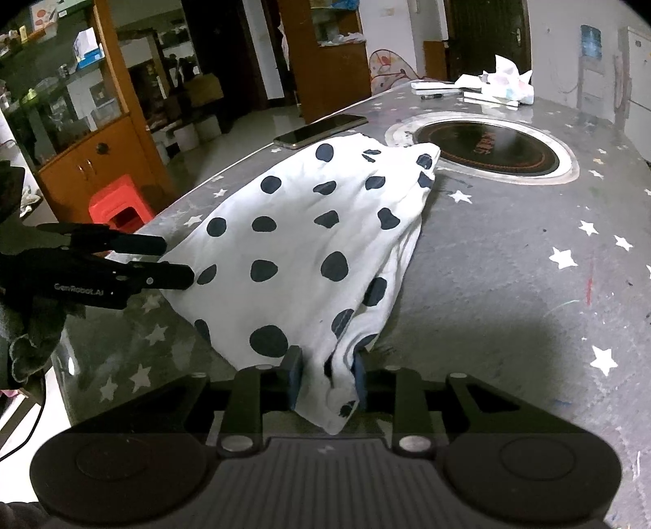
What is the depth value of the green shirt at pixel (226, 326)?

I can't answer that: there isn't a green shirt in the photo.

Which of the garment at pixel (310, 240) or point (361, 33) is the shorter distance from the camera?

The garment at pixel (310, 240), by the look of it.

Straight-line distance, point (451, 60) to point (114, 220)?

I get 3590 mm.

